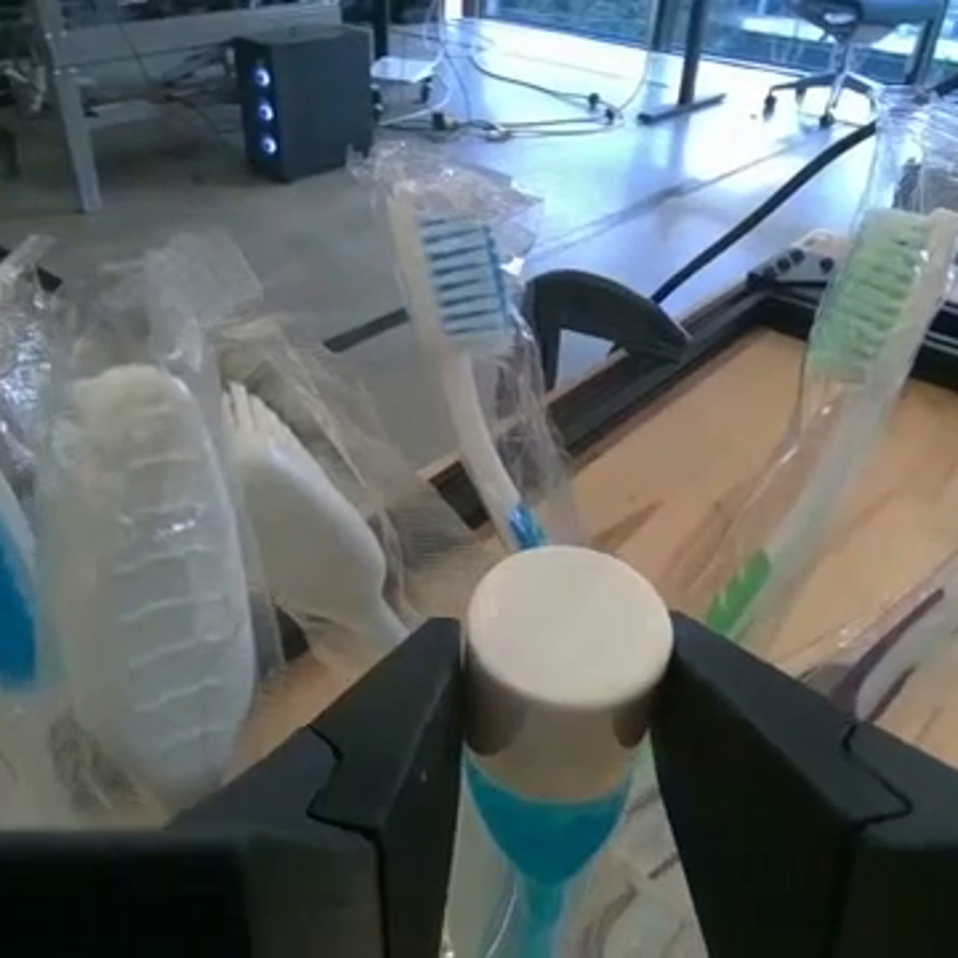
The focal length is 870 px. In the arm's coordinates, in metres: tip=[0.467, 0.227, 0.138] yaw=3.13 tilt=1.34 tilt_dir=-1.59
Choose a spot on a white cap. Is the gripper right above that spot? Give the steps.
White cap: at (562, 639)
Going straight down, the gripper lands at: (561, 637)
Offset right in the image ~ -0.002 m
Offset up in the image ~ -0.015 m
Image right, in the arm's axes = (cos(yaw), sin(yaw)) = (cos(3.13), sin(3.13)) = (-1.000, 0.012)
Image up, in the arm's axes = (-sin(yaw), cos(yaw)) = (-0.012, -1.000)
Move = offset right * image right + offset up * image up = -0.002 * (-1.000, 0.012) + (-0.015) * (-0.012, -1.000) = (0.002, 0.015) m
Goal = tip + move = (0.467, 0.227) + (0.002, 0.015) = (0.469, 0.242) m
Length of the move = sqrt(0.002**2 + 0.015**2) = 0.015 m
Lined up (within 0.02 m)? 0.015 < 0.02, so yes
